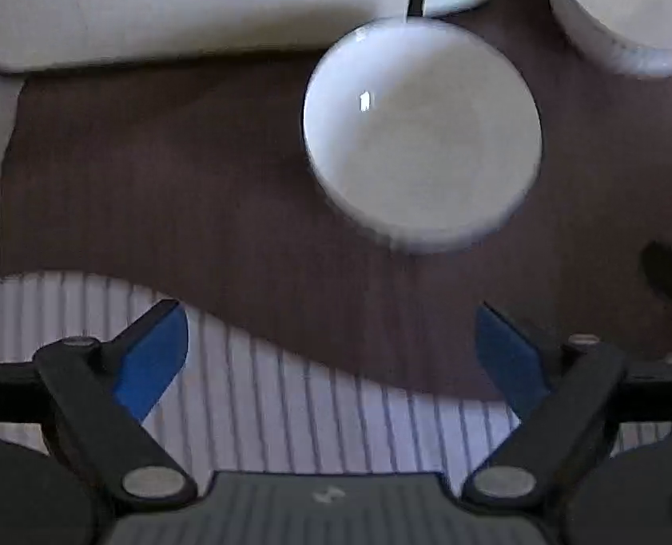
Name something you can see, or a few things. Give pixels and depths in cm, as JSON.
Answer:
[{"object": "white ribbed bowl", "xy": [423, 142], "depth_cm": 30.2}]

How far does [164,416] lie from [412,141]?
18.8cm

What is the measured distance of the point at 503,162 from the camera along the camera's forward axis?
0.928ft

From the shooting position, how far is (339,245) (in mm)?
310

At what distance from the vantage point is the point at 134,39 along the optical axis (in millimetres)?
308

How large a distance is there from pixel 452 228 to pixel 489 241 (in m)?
0.063

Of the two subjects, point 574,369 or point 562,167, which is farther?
point 562,167

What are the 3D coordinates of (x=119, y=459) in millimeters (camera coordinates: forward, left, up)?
(69, 27, -24)

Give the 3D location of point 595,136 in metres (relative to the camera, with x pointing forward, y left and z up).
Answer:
(0.338, -0.161, 0.080)

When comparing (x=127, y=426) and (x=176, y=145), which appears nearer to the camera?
(x=127, y=426)

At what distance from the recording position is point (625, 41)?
290 mm

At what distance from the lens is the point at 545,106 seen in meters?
0.340

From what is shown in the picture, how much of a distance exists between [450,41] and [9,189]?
0.255 m

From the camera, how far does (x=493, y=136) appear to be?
29.0 centimetres

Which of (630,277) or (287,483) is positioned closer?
(287,483)

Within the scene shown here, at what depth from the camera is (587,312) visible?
310 millimetres

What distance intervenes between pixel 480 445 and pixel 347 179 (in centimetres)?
14.9

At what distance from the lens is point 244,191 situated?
312 millimetres
